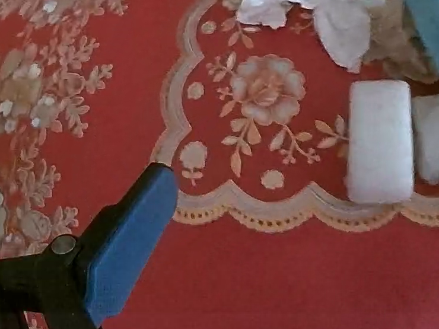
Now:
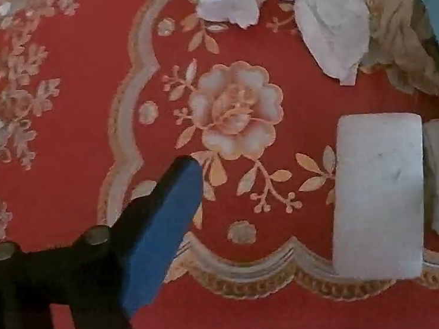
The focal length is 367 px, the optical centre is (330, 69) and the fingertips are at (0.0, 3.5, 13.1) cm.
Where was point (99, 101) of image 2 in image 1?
[150, 81]
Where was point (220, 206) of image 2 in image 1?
[255, 159]
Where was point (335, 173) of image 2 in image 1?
[345, 135]
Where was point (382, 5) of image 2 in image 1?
[379, 15]
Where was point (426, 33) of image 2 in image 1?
[412, 32]
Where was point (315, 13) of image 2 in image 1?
[329, 19]
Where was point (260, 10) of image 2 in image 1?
[286, 16]
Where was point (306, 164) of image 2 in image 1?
[323, 128]
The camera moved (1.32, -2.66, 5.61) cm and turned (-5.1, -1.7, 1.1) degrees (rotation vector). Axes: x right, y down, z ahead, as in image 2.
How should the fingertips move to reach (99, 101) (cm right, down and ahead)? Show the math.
Same point in image 1: (150, 81)
Lens distortion: too large to triangulate
Estimated depth: about 16.9 cm
Right of the camera: about -12.5 cm
Down from the camera: about 1.7 cm
From the fingertips = (right, down, depth) - fingertips = (-12.5, 1.7, 16.9) - (0.0, 3.5, 13.1) = (-12.5, -1.8, 3.8) cm
Between the fingers? no
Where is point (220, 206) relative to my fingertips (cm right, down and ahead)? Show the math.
Same point in image 1: (255, 159)
Lens distortion: too large to triangulate
Estimated depth: about 14.7 cm
Right of the camera: about -4.8 cm
Down from the camera: about 6.0 cm
From the fingertips = (right, down, depth) - fingertips = (-4.8, 6.0, 14.7) - (0.0, 3.5, 13.1) = (-4.8, 2.5, 1.6) cm
Between the fingers? no
